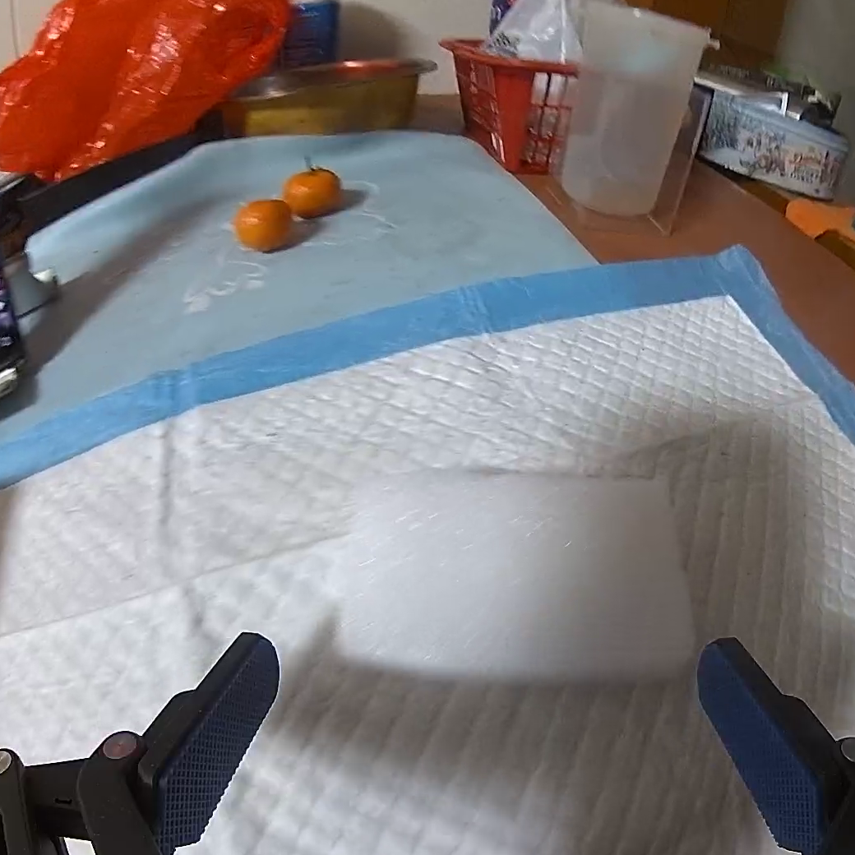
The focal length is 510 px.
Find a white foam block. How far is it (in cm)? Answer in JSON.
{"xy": [464, 574], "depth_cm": 14.4}
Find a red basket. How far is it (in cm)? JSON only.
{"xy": [515, 102], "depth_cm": 27.1}
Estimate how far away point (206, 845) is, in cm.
9.4
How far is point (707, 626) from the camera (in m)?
0.140
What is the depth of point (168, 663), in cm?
12.0
